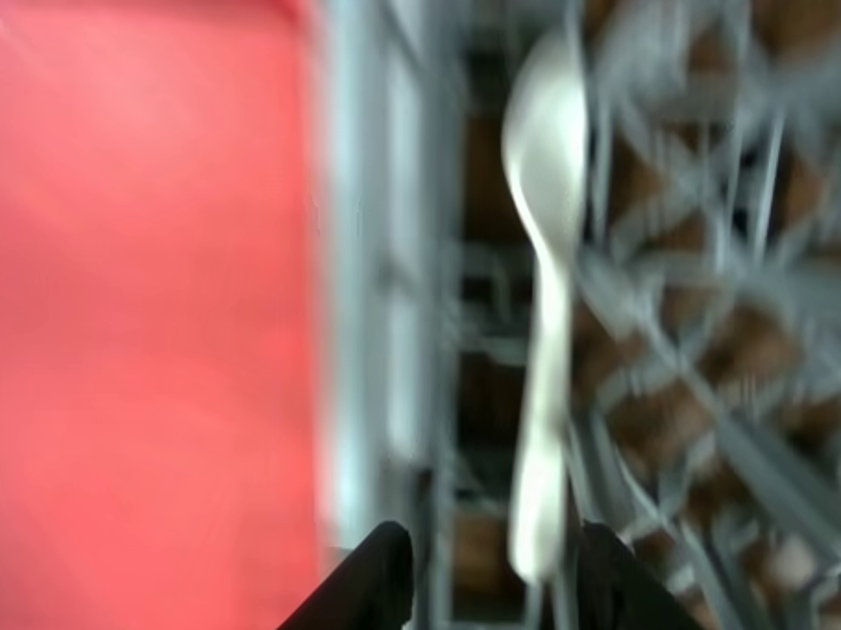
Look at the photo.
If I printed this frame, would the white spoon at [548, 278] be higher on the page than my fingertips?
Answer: yes
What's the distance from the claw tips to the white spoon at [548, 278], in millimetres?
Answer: 95 mm
